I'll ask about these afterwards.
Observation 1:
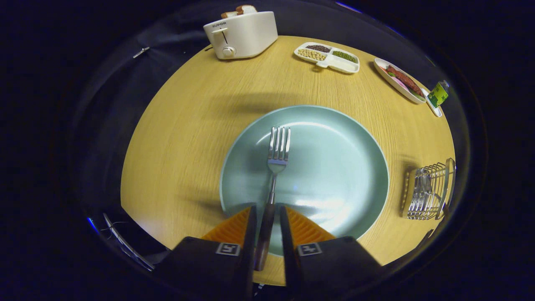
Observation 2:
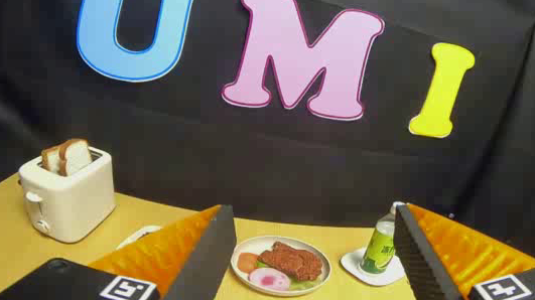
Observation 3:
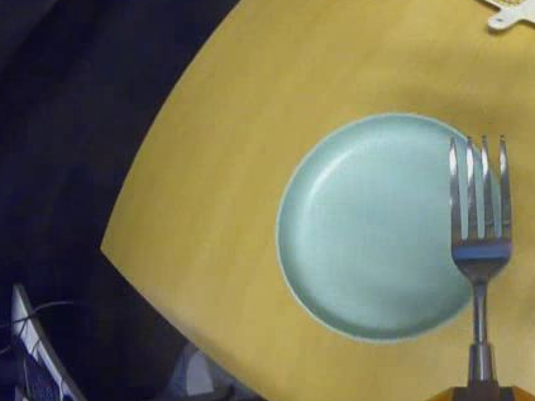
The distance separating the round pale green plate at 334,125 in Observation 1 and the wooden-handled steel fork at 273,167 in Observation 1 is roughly 4.1in.
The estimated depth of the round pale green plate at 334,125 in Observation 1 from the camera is 6.6in.
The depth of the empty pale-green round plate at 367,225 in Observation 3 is 13.9in.
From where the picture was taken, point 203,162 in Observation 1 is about 7.4in away.
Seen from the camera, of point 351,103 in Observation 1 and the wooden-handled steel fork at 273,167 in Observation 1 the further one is point 351,103 in Observation 1.
